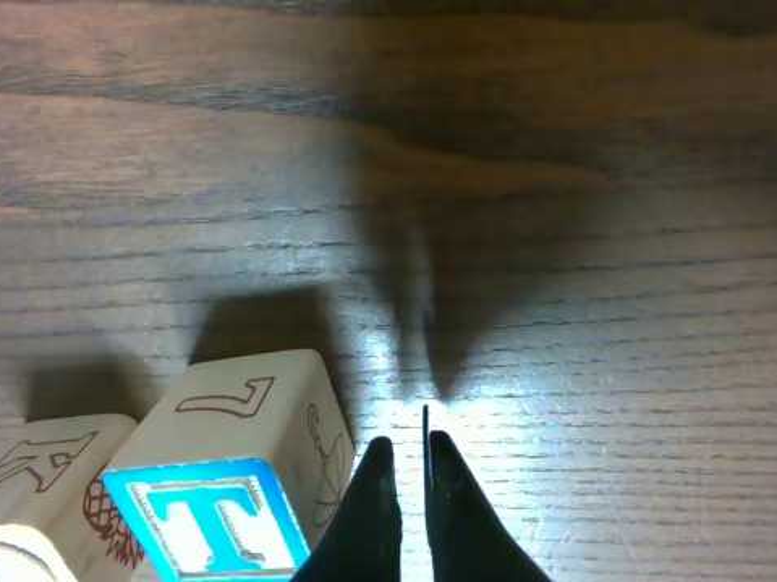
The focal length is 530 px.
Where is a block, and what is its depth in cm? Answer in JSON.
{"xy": [232, 466], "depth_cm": 7.9}
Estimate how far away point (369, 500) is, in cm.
7.0
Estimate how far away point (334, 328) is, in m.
0.101
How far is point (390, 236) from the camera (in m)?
0.091
